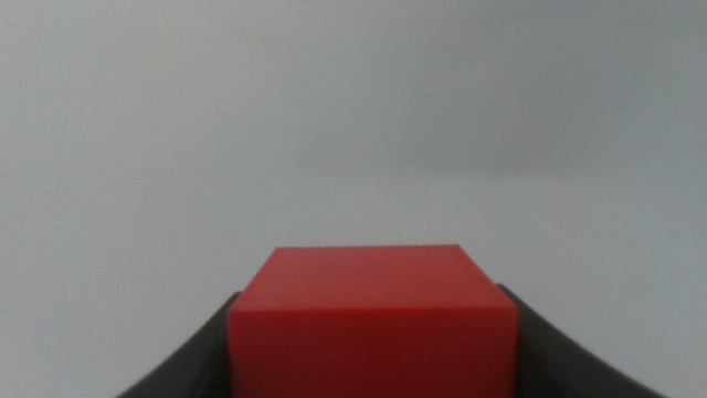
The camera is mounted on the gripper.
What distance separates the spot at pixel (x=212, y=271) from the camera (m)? ~0.209 m.
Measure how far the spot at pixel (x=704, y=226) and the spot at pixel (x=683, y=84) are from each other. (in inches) ~2.4 in.
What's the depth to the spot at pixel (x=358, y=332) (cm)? ~9.1 cm.
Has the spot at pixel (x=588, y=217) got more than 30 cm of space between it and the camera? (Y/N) N.
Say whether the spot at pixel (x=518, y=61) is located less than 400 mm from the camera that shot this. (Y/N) Y.
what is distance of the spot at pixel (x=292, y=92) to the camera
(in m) ~0.206 m.
